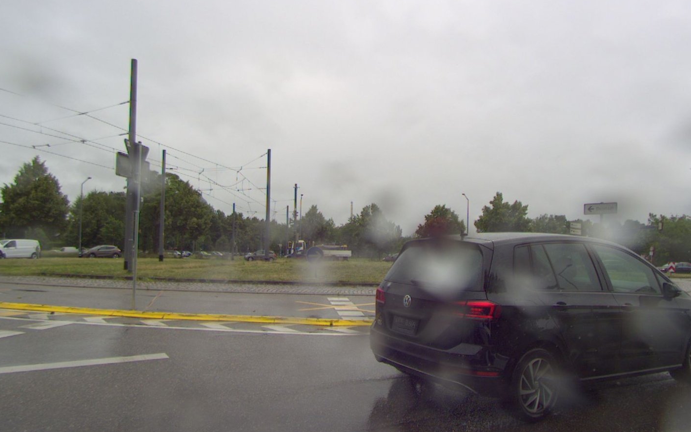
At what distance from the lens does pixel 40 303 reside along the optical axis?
8678 mm

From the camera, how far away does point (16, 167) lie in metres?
57.2

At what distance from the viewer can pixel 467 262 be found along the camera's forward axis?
154 inches

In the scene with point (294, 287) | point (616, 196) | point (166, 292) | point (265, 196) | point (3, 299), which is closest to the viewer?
point (3, 299)

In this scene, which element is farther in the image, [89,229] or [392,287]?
[89,229]

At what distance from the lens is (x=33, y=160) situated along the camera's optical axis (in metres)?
58.0

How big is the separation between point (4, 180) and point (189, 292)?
58.9m

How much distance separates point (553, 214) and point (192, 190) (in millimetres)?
60100

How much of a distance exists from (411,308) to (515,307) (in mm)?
864

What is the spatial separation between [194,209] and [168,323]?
66.7 meters

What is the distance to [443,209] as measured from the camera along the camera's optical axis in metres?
74.5

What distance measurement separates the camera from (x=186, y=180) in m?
72.0

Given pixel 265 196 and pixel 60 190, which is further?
pixel 60 190

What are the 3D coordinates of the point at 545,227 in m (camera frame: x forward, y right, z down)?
(22.00, 8.91, 0.54)

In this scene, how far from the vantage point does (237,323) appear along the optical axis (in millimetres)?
7993

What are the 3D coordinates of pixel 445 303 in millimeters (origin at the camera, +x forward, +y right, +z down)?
(3735, 775, 657)

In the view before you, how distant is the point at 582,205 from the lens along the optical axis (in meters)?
21.5

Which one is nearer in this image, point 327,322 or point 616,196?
point 327,322

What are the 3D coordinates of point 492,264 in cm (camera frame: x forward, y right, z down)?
(407, 123, 39)

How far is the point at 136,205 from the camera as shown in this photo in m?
9.26

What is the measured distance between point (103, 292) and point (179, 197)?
62534mm

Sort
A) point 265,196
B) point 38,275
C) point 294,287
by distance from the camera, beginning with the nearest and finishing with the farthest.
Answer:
point 294,287
point 38,275
point 265,196

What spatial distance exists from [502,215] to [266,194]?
41.4 meters
